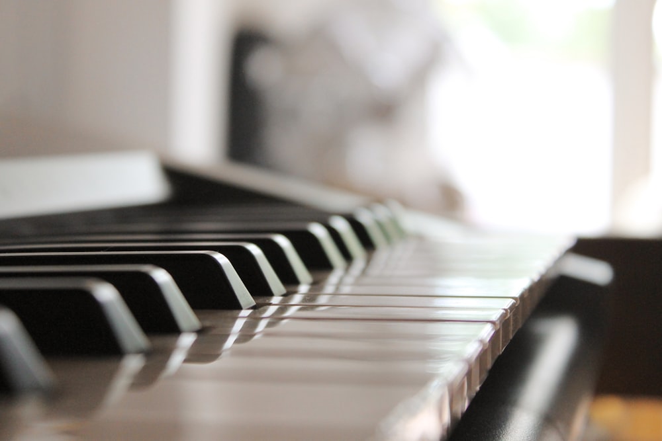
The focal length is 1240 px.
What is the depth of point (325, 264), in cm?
41.4
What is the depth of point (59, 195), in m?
0.468
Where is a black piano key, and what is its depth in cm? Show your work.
Position in the image: (295, 231)
Edges: (91, 225), (337, 247)
Size in the image = √((337 − 91)² + (247 − 225)²) = 247 px
Actual size ≈ 8.5 cm
Depth = focal length × actual size / size in the image = 1240 × 8.5 / 247 = 42.7 cm
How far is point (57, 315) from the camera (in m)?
0.291
